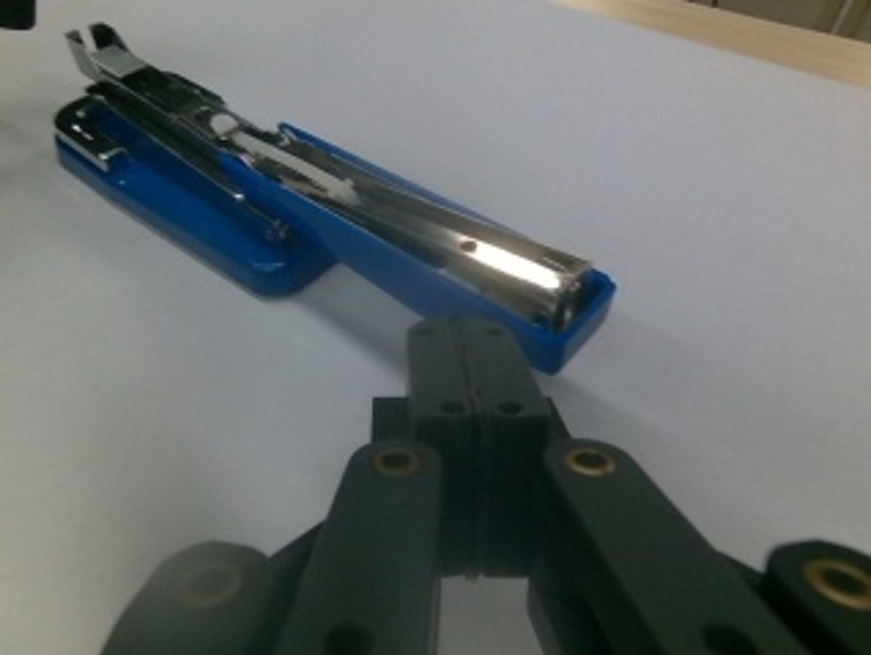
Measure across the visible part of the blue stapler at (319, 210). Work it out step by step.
Actual size ≈ 4.5 cm
Endpoints: (278, 295), (347, 154)
Size in pixels = √((347 - 278)² + (295 - 154)²) = 157 px
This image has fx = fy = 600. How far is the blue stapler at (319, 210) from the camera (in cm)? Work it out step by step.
Depth = focal length × actual size / size in pixels = 600 × 4.5 / 157 = 17.2 cm
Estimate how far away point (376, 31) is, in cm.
29.6
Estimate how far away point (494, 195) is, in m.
0.21
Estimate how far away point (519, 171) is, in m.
0.21
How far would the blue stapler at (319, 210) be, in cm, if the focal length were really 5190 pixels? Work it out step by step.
Depth = focal length × actual size / size in pixels = 5190 × 4.5 / 157 = 148.8 cm
